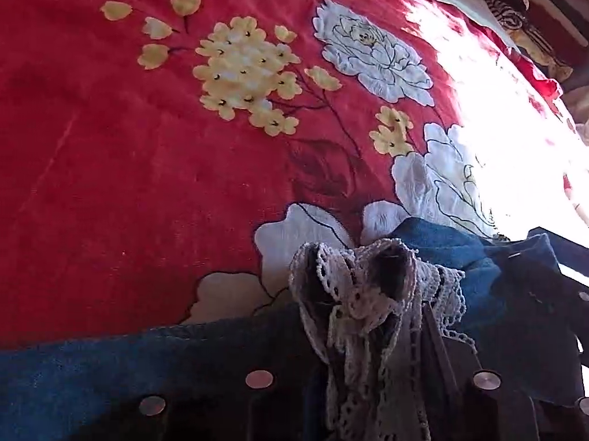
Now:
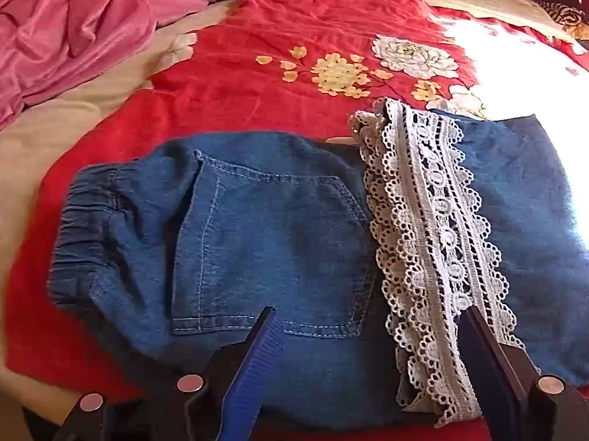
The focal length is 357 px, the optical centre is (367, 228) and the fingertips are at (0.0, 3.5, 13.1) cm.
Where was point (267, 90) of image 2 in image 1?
[99, 88]
